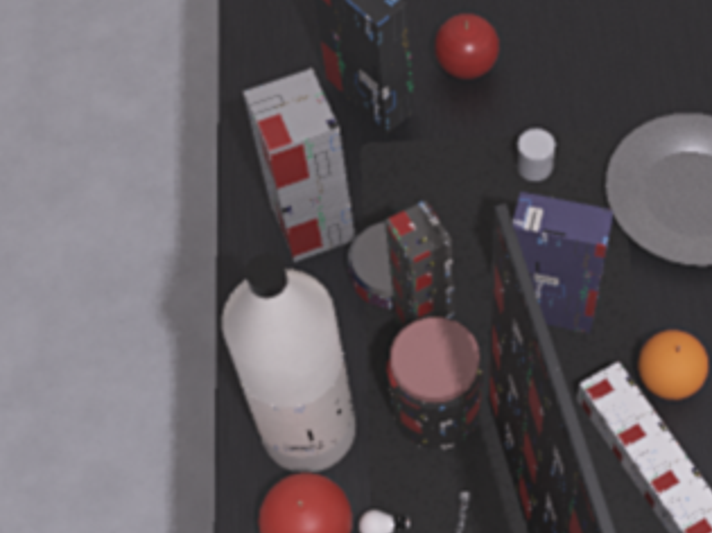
**Question:** i need the depth for the cylinder seen at x=534, y=154
Reply in plain English.
**Answer:** Looks like 137 cm.

**Question:** i need the depth for the box seen at x=654, y=461
Reply in plain English.
**Answer:** Looks like 121 cm.

**Question:** i need the depth for point x=297, y=516
Reply in plain English.
**Answer:** Looks like 117 cm.

**Question:** i need the depth for point x=667, y=394
Reply in plain English.
**Answer:** Looks like 124 cm.

**Question:** i need the depth for point x=530, y=19
Reply in plain English.
**Answer:** Looks like 150 cm.

**Question:** i need the depth for point x=670, y=504
Reply in plain English.
**Answer:** Looks like 119 cm.

**Question:** Roughly how much farther back than point x=254, y=319 is point x=227, y=35? Reply in plain English.
**Answer:** Around 47 cm deeper.

